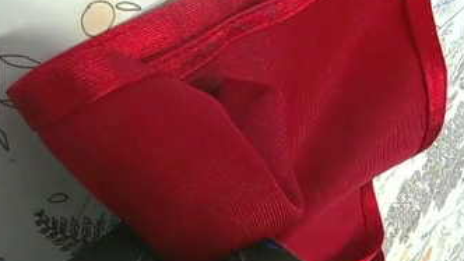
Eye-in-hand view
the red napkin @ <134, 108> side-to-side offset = left: 0.011 meters
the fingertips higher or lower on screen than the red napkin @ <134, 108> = lower
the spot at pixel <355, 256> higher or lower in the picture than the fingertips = lower
